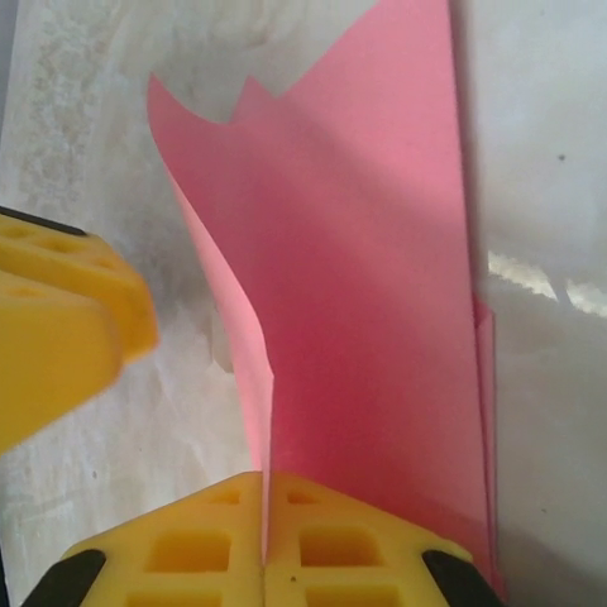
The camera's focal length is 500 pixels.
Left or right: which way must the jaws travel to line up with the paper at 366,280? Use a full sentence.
In this image, the paper at 366,280 sits on the gripper's right.

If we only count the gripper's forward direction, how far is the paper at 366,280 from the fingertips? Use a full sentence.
Only counting the approach direction, the paper at 366,280 is forward of the fingertip plane by 1.7 centimeters.

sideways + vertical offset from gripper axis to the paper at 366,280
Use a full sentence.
The alignment correction needed for the paper at 366,280 in the gripper's frame is 1.8 centimeters to the right and 3.7 centimeters up.

